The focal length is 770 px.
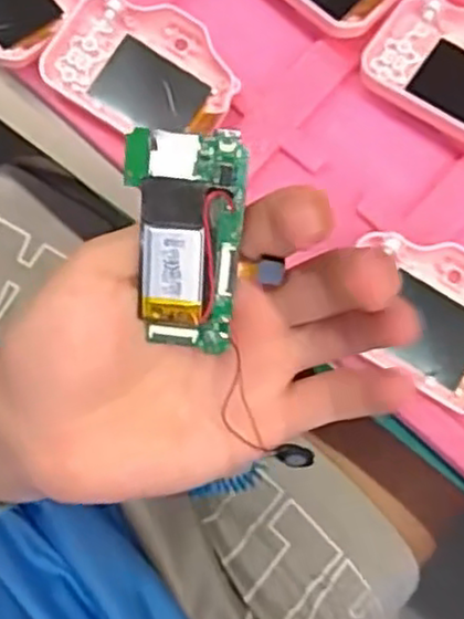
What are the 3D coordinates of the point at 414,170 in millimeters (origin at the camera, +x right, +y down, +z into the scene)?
(84, -63, 354)

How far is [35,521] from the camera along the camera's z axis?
42.8cm

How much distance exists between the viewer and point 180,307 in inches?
9.93

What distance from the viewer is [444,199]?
35.1 centimetres

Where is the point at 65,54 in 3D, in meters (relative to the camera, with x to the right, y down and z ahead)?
(-0.077, -0.118, 0.354)

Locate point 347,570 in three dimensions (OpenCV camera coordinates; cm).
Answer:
(6.9, 15.7, 47.0)

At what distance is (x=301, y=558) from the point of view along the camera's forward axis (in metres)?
0.469

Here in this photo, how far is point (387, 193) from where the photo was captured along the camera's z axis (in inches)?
13.89

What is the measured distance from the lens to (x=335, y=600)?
0.471 meters

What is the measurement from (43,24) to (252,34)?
98mm

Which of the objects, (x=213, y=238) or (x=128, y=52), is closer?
(x=213, y=238)

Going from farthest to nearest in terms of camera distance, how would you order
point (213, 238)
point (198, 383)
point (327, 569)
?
point (327, 569), point (198, 383), point (213, 238)

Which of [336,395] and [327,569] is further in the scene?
[327,569]

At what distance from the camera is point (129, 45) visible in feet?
1.181

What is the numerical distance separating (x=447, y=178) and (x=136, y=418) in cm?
18.3

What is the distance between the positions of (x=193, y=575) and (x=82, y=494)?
0.194 metres

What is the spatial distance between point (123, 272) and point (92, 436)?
59mm

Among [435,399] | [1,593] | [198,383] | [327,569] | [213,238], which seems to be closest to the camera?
[213,238]

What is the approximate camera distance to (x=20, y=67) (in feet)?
1.161

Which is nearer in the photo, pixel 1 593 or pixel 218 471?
pixel 218 471

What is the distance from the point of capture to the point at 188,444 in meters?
0.277

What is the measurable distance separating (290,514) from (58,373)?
0.856ft

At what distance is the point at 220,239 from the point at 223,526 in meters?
0.284
